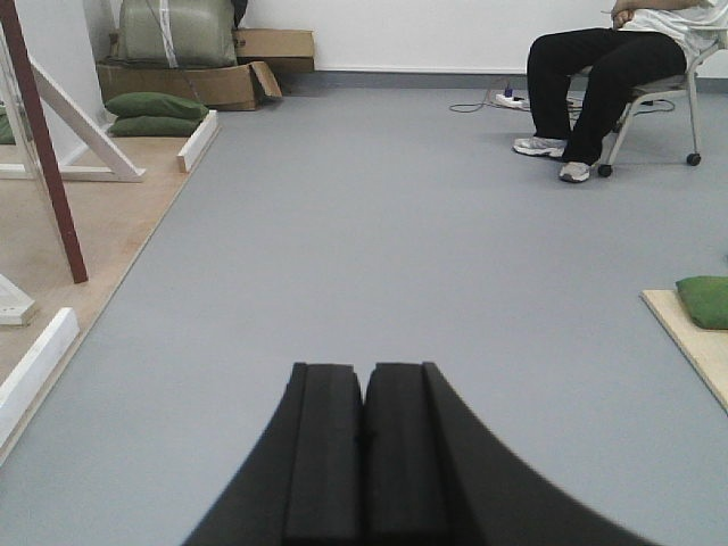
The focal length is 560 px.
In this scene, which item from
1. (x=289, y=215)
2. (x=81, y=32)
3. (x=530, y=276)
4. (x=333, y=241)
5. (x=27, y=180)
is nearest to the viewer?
(x=530, y=276)

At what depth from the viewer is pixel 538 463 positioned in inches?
47.72

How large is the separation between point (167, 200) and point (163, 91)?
1.27 metres

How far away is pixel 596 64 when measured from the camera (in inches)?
91.15

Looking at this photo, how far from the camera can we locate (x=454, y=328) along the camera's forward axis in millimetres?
1607

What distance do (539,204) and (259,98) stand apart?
6.273 feet

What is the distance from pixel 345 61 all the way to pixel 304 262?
2272 mm

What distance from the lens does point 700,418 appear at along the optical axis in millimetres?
1342

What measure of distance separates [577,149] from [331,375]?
8.558ft

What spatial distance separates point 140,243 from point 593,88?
187.3 centimetres

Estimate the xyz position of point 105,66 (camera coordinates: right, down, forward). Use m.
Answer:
(-1.440, -1.042, 3.169)

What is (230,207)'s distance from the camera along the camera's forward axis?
7.350 feet

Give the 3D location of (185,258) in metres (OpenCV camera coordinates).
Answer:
(-0.596, 0.019, 1.899)

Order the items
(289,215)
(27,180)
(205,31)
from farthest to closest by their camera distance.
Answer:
(205,31) > (27,180) > (289,215)

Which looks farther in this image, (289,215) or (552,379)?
(289,215)

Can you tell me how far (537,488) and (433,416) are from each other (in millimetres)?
26

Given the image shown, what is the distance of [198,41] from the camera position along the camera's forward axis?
3097 millimetres

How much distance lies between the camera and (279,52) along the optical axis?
11.177ft

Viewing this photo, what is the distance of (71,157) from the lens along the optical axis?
8.384 ft

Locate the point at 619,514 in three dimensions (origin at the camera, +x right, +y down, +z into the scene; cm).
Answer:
(50.2, 51.5, 111.4)

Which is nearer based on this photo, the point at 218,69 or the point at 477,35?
the point at 218,69

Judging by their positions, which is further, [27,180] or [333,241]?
[27,180]

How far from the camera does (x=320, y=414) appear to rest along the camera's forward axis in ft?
0.38
